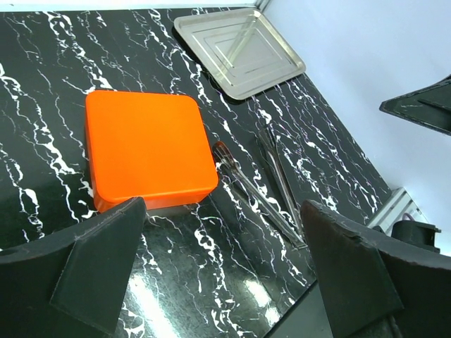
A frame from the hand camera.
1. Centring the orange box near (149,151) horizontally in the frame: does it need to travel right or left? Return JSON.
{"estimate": "right"}
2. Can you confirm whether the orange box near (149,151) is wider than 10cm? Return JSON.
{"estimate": true}
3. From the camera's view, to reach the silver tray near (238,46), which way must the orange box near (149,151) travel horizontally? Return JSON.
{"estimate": "right"}
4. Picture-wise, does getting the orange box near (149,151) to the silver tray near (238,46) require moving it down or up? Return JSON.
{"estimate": "up"}
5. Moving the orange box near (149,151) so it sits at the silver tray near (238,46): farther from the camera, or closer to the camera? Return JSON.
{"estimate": "farther"}
